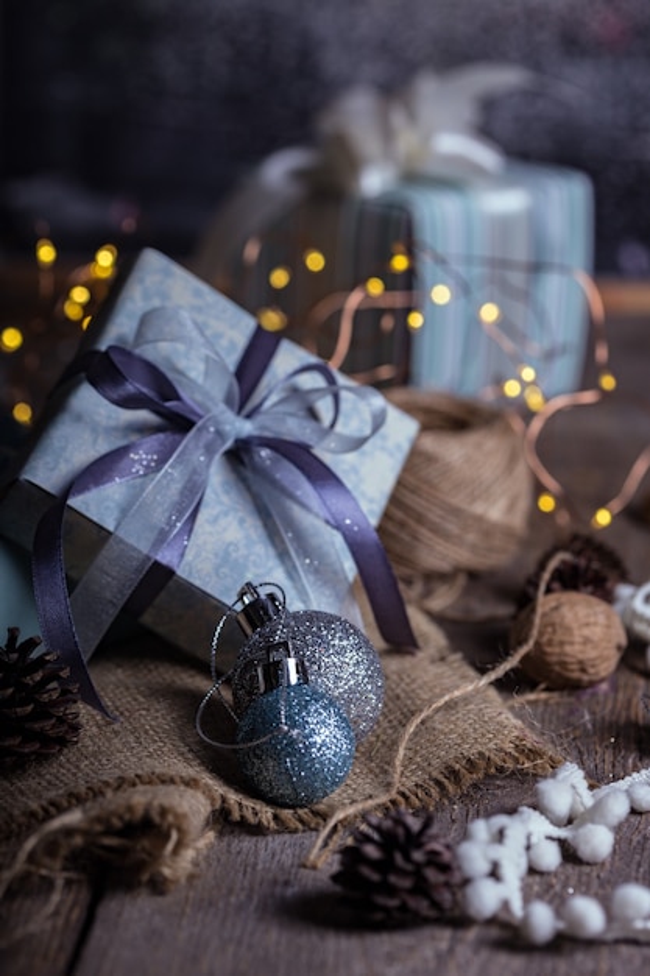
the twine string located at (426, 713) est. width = 0.1 inches
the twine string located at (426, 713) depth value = 25.2 inches
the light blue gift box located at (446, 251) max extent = 8.5 inches
